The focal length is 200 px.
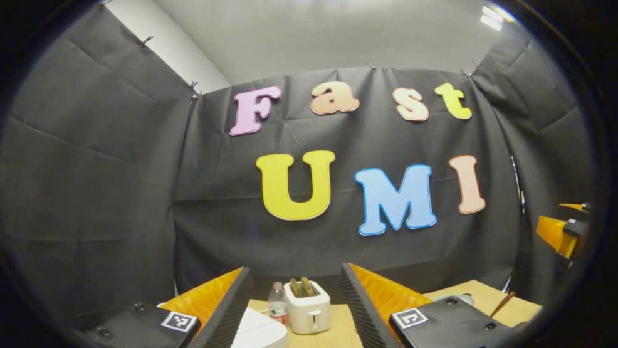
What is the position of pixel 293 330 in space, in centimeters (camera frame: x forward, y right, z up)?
(48.9, -4.2, -61.1)

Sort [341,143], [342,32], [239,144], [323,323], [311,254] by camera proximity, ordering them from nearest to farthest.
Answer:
[323,323]
[311,254]
[341,143]
[239,144]
[342,32]

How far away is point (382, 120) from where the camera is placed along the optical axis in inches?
35.22

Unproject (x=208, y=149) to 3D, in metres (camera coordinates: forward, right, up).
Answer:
(1.028, -0.568, 0.163)

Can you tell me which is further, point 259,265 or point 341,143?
point 341,143

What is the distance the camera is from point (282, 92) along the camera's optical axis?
107.4cm

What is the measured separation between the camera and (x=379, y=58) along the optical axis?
2098mm

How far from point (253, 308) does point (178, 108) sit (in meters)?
1.40

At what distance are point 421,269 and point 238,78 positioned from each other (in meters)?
3.45

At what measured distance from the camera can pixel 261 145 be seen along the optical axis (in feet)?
3.15

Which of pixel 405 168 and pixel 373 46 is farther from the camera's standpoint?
pixel 373 46

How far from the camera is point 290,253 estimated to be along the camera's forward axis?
0.77 metres

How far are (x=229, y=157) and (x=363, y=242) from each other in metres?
0.79

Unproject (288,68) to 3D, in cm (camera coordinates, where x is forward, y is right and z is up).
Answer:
(253.1, -26.8, 174.1)

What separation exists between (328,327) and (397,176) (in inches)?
28.62

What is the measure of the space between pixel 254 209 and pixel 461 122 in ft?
3.89

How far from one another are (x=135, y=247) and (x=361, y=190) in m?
1.07

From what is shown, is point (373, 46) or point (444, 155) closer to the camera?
point (444, 155)

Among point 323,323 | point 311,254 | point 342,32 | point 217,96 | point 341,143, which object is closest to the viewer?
point 323,323

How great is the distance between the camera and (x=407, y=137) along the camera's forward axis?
85.1 cm

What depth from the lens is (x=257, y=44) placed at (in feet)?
6.84

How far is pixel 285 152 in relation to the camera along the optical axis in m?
0.92

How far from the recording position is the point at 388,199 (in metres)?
0.78
